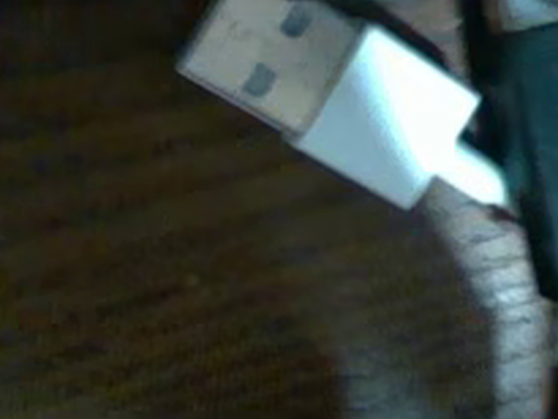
### how far away is pixel x=102, y=25 from the camera in this shot
In camera coordinates, pixel x=102, y=25 has a depth of 8.2 cm.

### Estimate the distance that separates pixel x=404, y=246 and pixel x=183, y=238.
The 3D distance between pixel x=404, y=246 and pixel x=183, y=238 comes to 2.3 cm.

### Does pixel x=494, y=14 lie beyond 15 cm of the camera?
No

### Depth estimate for pixel x=513, y=99, please.
Seen from the camera, pixel x=513, y=99 lies at a depth of 8.8 cm.

### How much distance separates the camera from pixel x=183, y=238?
Seen from the camera, pixel x=183, y=238 lies at a depth of 8.9 cm.

### Find the distance between pixel x=483, y=69 and the camera.
From the lens, pixel x=483, y=69 is about 8.9 cm away.

### Say the depth of pixel x=404, y=246.
The estimated depth of pixel x=404, y=246 from the camera is 9.3 cm.

